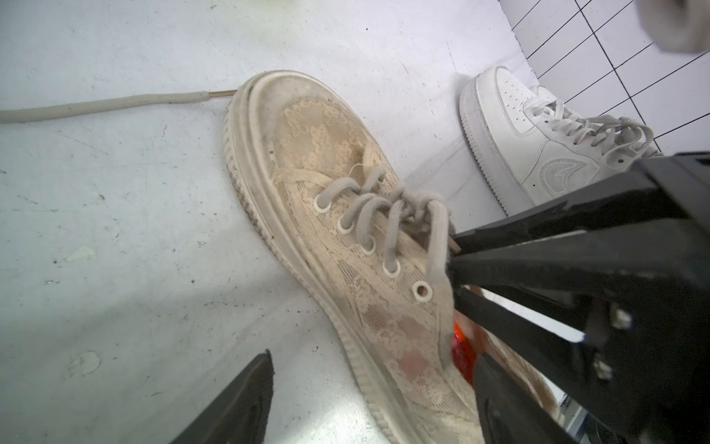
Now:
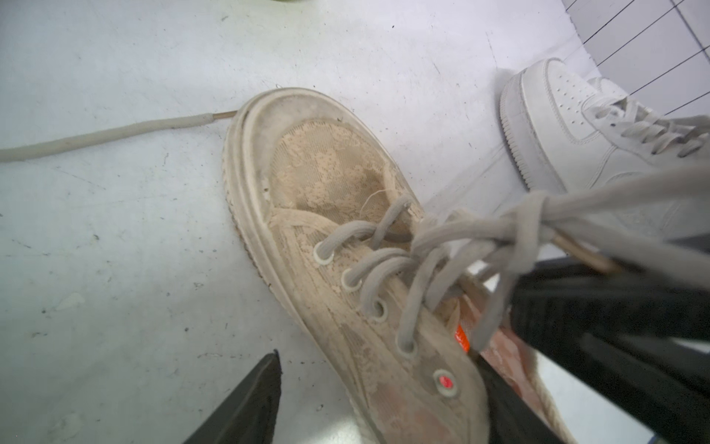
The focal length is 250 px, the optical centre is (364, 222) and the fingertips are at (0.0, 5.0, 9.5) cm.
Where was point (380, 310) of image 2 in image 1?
[370, 245]
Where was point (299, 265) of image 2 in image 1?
[302, 214]
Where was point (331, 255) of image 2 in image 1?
[328, 204]
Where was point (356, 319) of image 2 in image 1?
[350, 255]
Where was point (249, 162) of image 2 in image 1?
[255, 129]
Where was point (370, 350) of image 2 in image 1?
[362, 279]
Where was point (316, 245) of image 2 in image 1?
[316, 196]
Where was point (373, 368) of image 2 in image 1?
[364, 293]
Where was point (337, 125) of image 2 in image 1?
[328, 105]
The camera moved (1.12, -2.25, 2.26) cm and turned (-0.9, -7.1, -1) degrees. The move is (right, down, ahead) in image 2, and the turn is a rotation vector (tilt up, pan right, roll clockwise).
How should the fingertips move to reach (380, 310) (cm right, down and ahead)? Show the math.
Match in image 1: (370, 245)
Lens distortion: small
Corrected for the turn = (370, 245) rotated by (0.9, 7.1, 1) degrees = (401, 242)
Parallax in y = 242 - 310 = -68 px
Pixels from centre = 242 - 222 = 20 px
Depth = (focal length * move down - pixels from centre * move ahead) / parallax = (250 * (-2.25) - 20 * 2.26) / (-68) = (-562.5 - 45.2) / (-68) = -607.7 / (-68) = 8.9 cm
Right of the camera = (x - centre x) * depth / focal length = (380 - 364) * 8.9 / 250 = 0.6 cm
Down from the camera = (y - centre y) * depth / focal length = (310 - 222) * 8.9 / 250 = 3.1 cm
Offset = (right, down, depth) - fingertips = (0.6, 3.1, 8.9) - (0.0, 5.0, 9.5) = (0.6, -1.9, -0.6) cm
If I closed now, would that point be between the fingertips? no
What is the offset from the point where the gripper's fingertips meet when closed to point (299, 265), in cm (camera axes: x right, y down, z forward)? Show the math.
Match in image 1: (302, 214)
Lens distortion: small
Corrected for the turn = (302, 214) rotated by (0.9, 7.1, 1) degrees = (334, 209)
Parallax in y = 209 - 265 = -56 px
Pixels from centre = 209 - 222 = -13 px
Depth = (focal length * move down - pixels from centre * move ahead) / parallax = (250 * (-2.25) - (-13) * 2.26) / (-56) = (-562.5 - (-29.38)) / (-56) = -533.12 / (-56) = 9.5 cm
Right of the camera = (x - centre x) * depth / focal length = (299 - 364) * 9.5 / 250 = -2.5 cm
Down from the camera = (y - centre y) * depth / focal length = (265 - 222) * 9.5 / 250 = 1.6 cm
Offset = (right, down, depth) - fingertips = (-2.5, 1.6, 9.5) - (0.0, 5.0, 9.5) = (-2.5, -3.4, 0.0) cm
If I closed now, would that point be between the fingertips? no
